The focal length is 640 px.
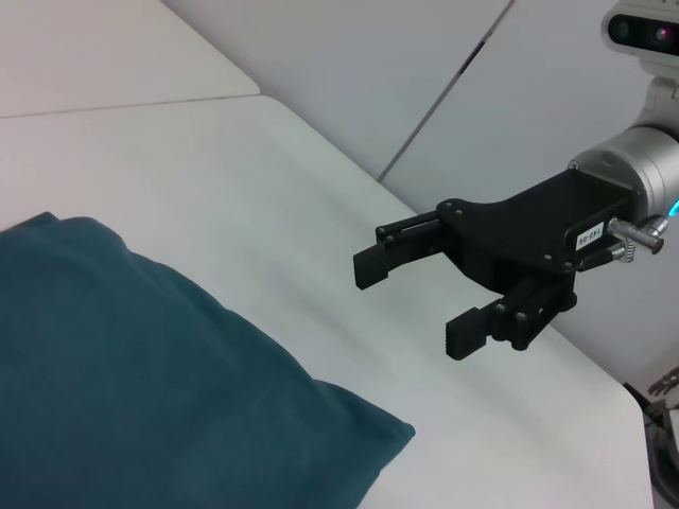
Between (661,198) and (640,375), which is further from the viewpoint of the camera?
(640,375)

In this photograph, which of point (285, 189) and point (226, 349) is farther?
point (285, 189)

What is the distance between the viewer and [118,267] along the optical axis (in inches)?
15.74

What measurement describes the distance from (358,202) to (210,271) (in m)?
0.293

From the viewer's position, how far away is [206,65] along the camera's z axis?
77.0 centimetres

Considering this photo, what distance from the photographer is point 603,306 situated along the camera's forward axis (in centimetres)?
76.5

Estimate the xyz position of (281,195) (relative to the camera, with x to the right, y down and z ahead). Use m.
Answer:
(-0.049, -0.061, 0.619)

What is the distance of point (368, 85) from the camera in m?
0.792

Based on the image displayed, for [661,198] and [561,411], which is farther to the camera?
[561,411]

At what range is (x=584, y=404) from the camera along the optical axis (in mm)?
655

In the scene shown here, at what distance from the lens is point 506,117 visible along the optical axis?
0.741 m

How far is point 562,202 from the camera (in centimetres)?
34.9

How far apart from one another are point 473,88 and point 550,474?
434mm

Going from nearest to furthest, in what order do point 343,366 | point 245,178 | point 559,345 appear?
point 343,366
point 245,178
point 559,345

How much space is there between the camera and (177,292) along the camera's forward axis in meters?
0.414

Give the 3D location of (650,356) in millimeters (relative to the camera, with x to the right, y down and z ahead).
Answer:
(372, 115, 763)

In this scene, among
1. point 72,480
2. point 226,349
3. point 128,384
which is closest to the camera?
point 72,480

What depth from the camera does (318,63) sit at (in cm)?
80.7

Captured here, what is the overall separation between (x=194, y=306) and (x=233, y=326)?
0.091ft

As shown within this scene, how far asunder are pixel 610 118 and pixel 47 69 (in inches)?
21.99

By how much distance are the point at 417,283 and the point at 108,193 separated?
12.35 inches

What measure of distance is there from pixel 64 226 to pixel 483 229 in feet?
0.827

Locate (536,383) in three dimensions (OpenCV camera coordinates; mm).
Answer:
(197, 121, 629)
